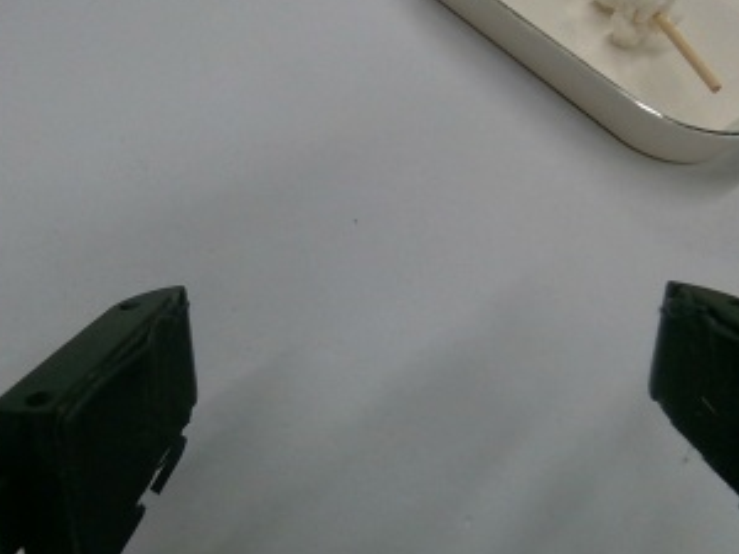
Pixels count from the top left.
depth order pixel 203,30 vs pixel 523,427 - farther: Pixel 203,30.
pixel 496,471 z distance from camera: 11.4 cm.
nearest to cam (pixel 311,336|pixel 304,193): Pixel 311,336.
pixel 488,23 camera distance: 18.6 cm.
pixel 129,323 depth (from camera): 7.6 cm.
